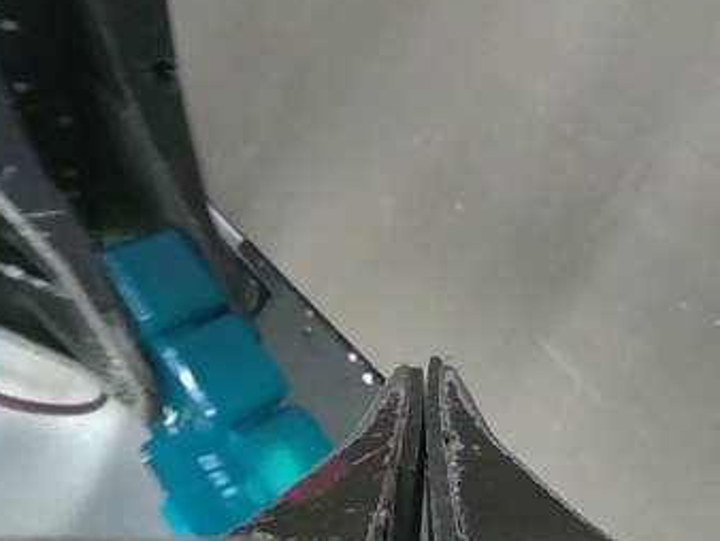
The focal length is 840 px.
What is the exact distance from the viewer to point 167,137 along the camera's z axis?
0.23 metres

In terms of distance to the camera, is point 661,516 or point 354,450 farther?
point 661,516

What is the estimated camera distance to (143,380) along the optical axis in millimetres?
207

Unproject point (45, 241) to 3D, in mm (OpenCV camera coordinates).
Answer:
(-74, -7, 206)

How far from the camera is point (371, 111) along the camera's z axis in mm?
506

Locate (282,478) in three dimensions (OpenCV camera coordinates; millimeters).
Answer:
(-17, 47, 194)

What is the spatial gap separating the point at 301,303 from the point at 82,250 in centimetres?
31.0

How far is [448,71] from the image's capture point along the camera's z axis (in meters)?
0.47

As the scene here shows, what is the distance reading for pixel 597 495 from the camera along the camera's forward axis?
375 millimetres

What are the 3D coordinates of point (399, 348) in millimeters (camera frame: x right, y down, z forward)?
(23, 43, 464)

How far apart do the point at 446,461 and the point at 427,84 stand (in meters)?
0.41

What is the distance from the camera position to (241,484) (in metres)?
0.20

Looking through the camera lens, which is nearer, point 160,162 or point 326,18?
point 160,162

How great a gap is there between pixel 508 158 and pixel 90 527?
39.7 centimetres

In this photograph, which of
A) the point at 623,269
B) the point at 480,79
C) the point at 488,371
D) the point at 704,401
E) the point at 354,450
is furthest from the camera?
the point at 480,79

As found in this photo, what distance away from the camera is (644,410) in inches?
14.46

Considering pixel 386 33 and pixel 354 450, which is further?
pixel 386 33

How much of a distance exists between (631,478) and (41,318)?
0.26 metres

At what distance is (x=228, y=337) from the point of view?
0.685 feet

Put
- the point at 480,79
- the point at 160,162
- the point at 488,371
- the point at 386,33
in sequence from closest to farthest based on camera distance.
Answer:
1. the point at 160,162
2. the point at 488,371
3. the point at 480,79
4. the point at 386,33

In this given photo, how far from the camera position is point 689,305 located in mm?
362

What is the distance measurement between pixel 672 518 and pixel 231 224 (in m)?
0.34

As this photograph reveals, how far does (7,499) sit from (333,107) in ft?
1.35
